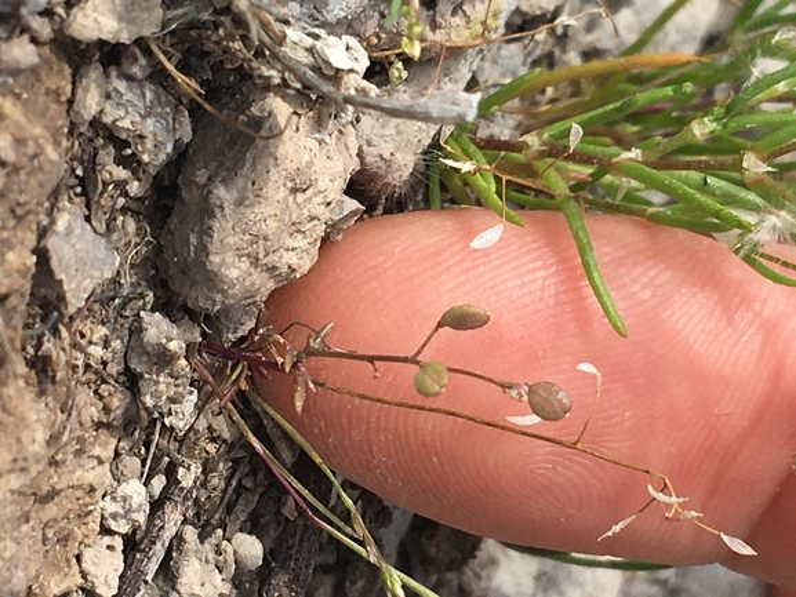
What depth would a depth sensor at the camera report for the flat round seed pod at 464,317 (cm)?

About 6.0 centimetres.

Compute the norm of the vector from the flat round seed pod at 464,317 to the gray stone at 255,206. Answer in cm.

Just about 1.2 centimetres.

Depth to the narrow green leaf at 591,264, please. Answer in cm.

The depth is 6.6 centimetres.

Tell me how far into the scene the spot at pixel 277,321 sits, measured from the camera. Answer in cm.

That's 7.0 centimetres.

